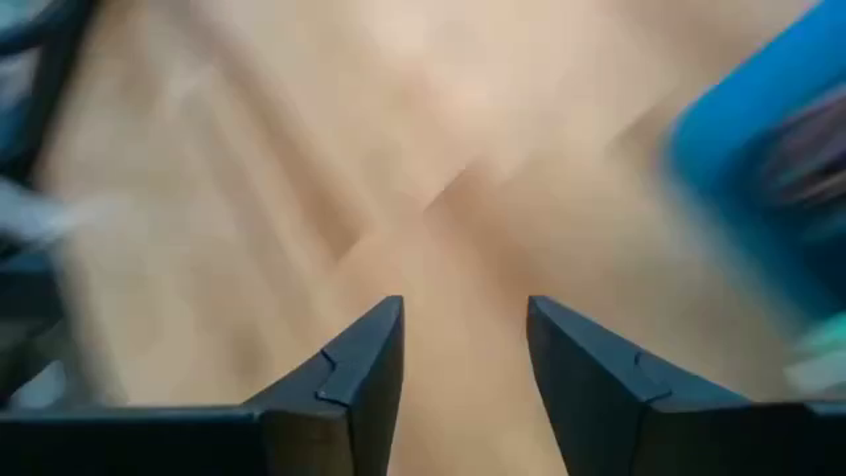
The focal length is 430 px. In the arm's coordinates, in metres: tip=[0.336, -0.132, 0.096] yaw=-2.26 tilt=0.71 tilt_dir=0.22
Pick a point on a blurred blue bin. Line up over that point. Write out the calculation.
Blurred blue bin: pixel (773, 146)
Spot straight below the gripper: (585, 290)
Gap right in the picture: about 0.069 m
Gap up in the picture: about 0.052 m
Picture right, in the arm's axes = (cos(yaw), sin(yaw)) = (cos(-2.26), sin(-2.26)) = (-0.636, -0.772)
Picture up, in the arm's axes = (-sin(yaw), cos(yaw)) = (0.772, -0.636)
Move = gap right * picture right + gap up * picture up = 0.069 * (-0.636, -0.772) + 0.052 * (0.772, -0.636) = (-0.004, -0.086) m
Goal = tip + move = (0.336, -0.132) + (-0.004, -0.086) = (0.332, -0.218) m
Length of the move = sqrt((-0.004)^2 + (-0.086)^2) = 0.086 m
Lined up before moving (within 0.02 m)? 0.086 >= 0.02, so no
